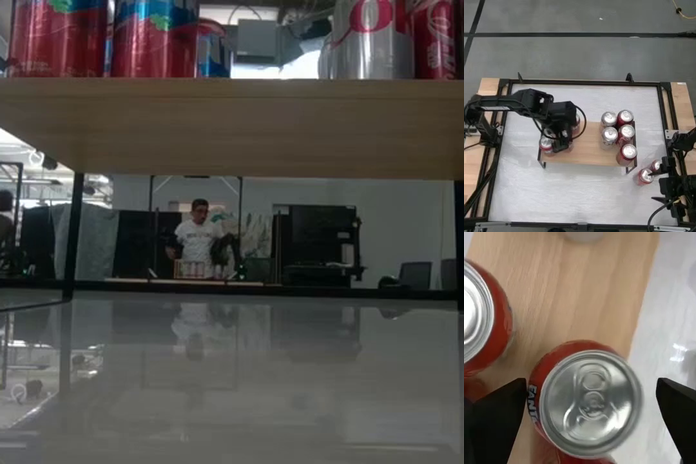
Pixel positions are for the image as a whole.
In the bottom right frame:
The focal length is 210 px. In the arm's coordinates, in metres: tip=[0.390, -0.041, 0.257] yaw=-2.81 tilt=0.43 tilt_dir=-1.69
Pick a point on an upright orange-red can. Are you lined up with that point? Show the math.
Upright orange-red can: pixel (587, 395)
Where the gripper would land: (589, 386)
Offset right in the image ≈ -0.003 m
Offset up in the image ≈ -0.004 m
Image right, in the arm's axes = (cos(yaw), sin(yaw)) = (cos(-2.81), sin(-2.81)) = (-0.946, -0.326)
Image up, in the arm's axes = (-sin(yaw), cos(yaw)) = (0.326, -0.946)
Move = offset right × image right + offset up × image up = -0.003 × (-0.946, -0.326) + (-0.004) × (0.326, -0.946) = (0.002, 0.005) m
Goal = tip + move = (0.390, -0.041) + (0.002, 0.005) = (0.392, -0.036) m
Distance to move = √(0.002² + 0.005²) = 0.005 m
Lined up (within 0.02 m)? 0.005 < 0.02, so yes
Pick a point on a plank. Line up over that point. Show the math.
Plank: pixel (575, 303)
Where the gripper would land: (589, 386)
Offset right in the image ≈ 0.017 m, after correcting for the viewing angle (in raw pixels, the point is left of the landing spot)
Offset up in the image ≈ 0.074 m
Image right, in the arm's axes = (cos(yaw), sin(yaw)) = (cos(-2.81), sin(-2.81)) = (-0.946, -0.326)
Image up, in the arm's axes = (-sin(yaw), cos(yaw)) = (0.326, -0.946)
Move = offset right × image right + offset up × image up = 0.017 × (-0.946, -0.326) + 0.074 × (0.326, -0.946) = (0.008, -0.076) m
Goal = tip + move = (0.390, -0.041) + (0.008, -0.076) = (0.398, -0.117) m
Distance to move = √(0.008² + (-0.076)²) = 0.076 m
Lined up before the move (within 0.02 m)? 0.076 ≥ 0.02, so no
